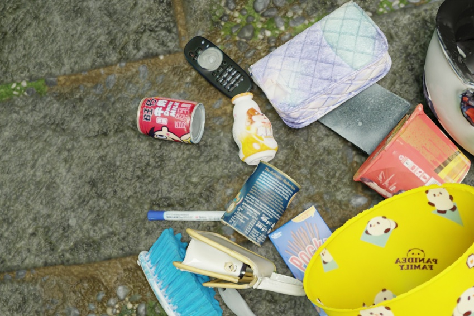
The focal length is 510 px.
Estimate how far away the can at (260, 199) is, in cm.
77.4
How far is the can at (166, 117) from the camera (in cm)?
81.9
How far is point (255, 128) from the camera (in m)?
0.767
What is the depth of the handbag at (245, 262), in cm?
72.4
